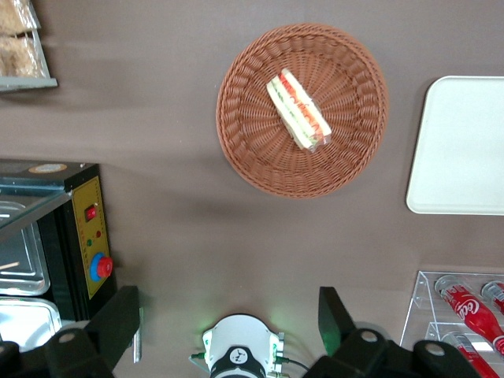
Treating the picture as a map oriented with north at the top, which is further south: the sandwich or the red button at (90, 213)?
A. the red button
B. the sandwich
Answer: A. the red button
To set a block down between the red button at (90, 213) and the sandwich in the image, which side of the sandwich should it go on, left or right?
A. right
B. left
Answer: B. left
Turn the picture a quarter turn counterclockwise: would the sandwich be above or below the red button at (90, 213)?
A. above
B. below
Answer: A. above
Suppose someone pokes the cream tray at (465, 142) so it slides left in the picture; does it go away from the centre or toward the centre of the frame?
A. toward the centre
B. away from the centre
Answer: A. toward the centre
